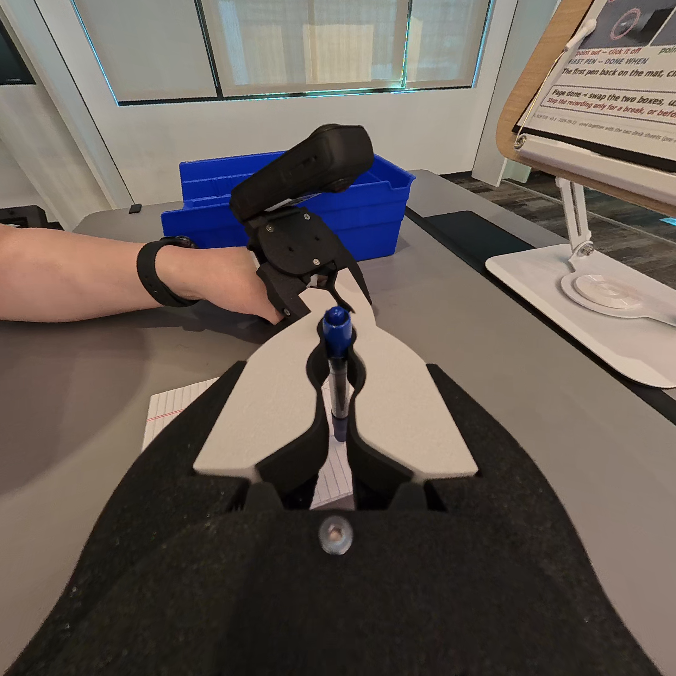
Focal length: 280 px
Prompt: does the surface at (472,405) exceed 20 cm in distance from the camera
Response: no

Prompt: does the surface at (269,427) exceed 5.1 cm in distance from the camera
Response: yes

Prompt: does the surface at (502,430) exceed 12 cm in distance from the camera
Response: no

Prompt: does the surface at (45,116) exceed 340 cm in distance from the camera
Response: no

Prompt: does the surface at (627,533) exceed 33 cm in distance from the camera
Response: no

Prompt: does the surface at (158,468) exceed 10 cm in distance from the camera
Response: no

